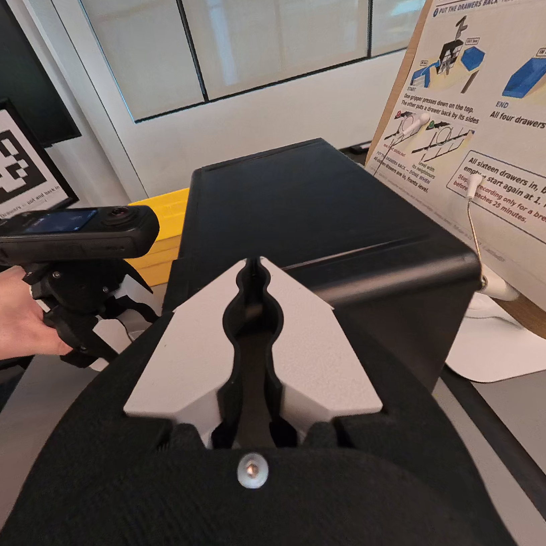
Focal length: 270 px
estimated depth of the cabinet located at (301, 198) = 8 in.
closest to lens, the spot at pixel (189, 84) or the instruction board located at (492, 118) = The instruction board located at (492, 118).
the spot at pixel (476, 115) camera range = 10 in.
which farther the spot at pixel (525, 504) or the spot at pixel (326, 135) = The spot at pixel (326, 135).
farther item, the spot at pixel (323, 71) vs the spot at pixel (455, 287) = The spot at pixel (323, 71).
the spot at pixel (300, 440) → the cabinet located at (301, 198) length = 7 in.
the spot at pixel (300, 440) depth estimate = 3 in.
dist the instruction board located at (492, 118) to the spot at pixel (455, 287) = 7 in.
